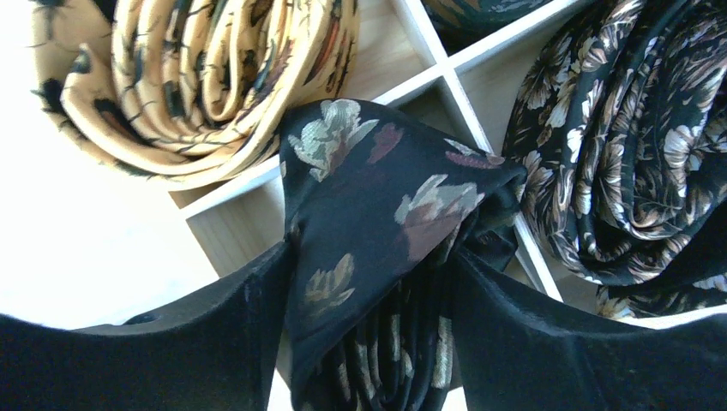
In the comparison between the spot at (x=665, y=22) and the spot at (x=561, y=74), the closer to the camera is the spot at (x=665, y=22).
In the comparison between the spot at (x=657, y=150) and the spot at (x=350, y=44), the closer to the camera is the spot at (x=657, y=150).
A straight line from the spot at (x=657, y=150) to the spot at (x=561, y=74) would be 4 centimeters long.
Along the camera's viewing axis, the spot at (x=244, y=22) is 13 centimeters out.
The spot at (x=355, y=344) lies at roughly 12 centimeters from the camera.
